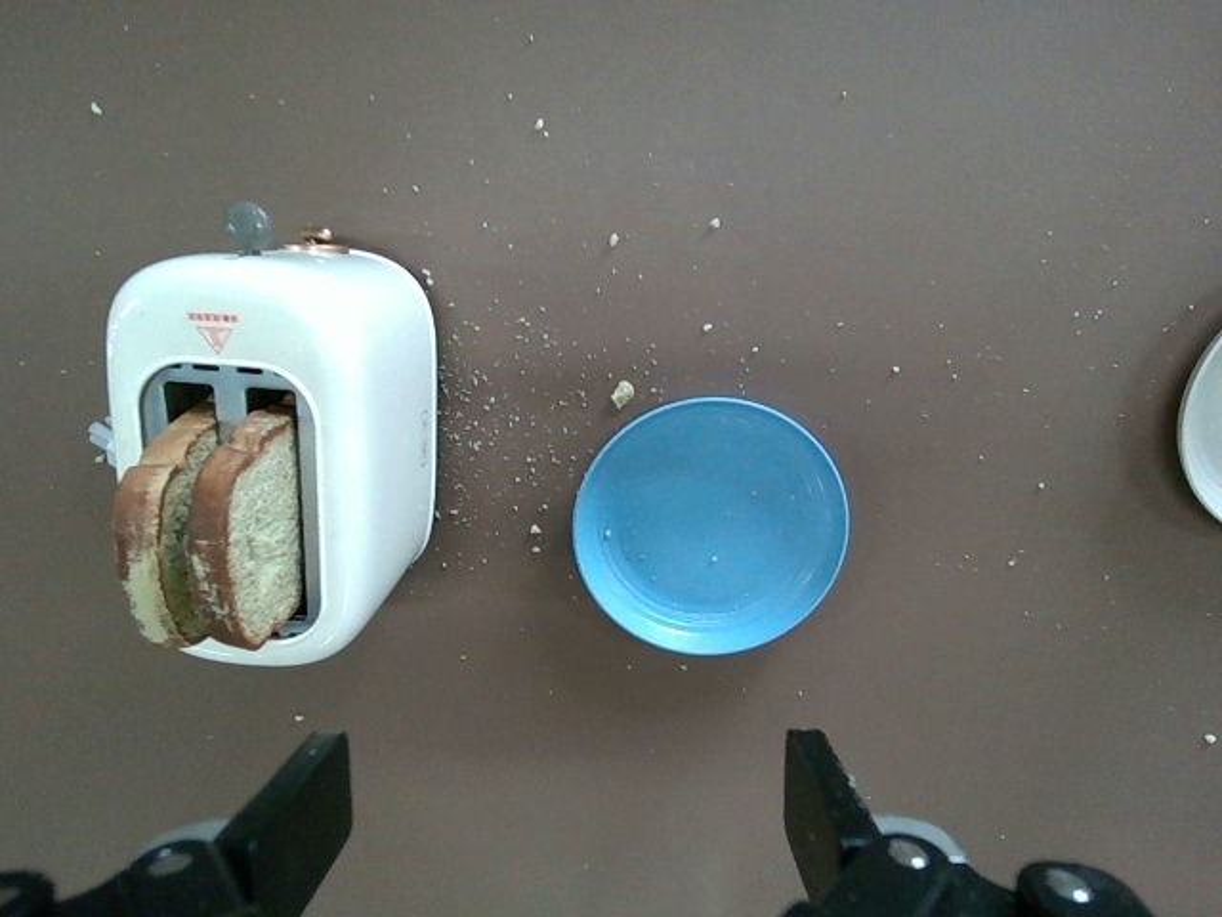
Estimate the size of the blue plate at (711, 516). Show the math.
Real size ≈ 19.5 cm
Opposite edges: (575, 526), (848, 526)
Apparent size = 848 − 575 = 273 px
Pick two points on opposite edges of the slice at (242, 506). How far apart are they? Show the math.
Real size ≈ 10.4 cm
Opposite edges: (238, 427), (250, 648)
Apparent size = √((250 − 238)² + (648 − 427)²) = 221 px
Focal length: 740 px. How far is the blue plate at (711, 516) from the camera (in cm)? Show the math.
Distance from the camera = focal length × real size / apparent size = 740 × 19.5 / 273 = 52.9 cm
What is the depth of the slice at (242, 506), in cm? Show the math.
Distance from the camera = focal length × real size / apparent size = 740 × 10.4 / 221 = 34.8 cm
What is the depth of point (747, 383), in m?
0.521
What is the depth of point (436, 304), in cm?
50.6
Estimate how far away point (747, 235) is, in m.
0.492
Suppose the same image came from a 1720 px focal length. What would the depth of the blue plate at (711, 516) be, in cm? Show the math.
Distance from the camera = focal length × real size / apparent size = 1720 × 19.5 / 273 = 122.9 cm
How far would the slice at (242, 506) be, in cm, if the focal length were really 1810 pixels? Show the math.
Distance from the camera = focal length × real size / apparent size = 1810 × 10.4 / 221 = 85.2 cm
